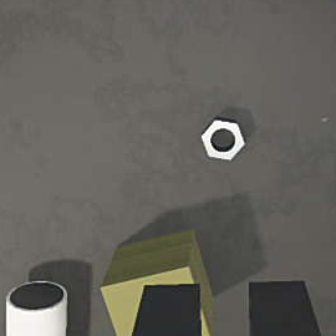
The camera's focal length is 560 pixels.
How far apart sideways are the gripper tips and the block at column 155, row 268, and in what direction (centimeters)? Left by 2.7 centimeters
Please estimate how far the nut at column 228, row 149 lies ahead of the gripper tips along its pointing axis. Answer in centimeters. ~13.7 centimeters
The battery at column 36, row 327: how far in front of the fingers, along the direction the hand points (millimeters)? ~119 millimeters
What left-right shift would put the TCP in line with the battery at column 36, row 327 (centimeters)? Left by 8.0 centimeters
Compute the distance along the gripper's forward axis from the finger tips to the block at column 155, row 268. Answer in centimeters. ~11.3 centimeters
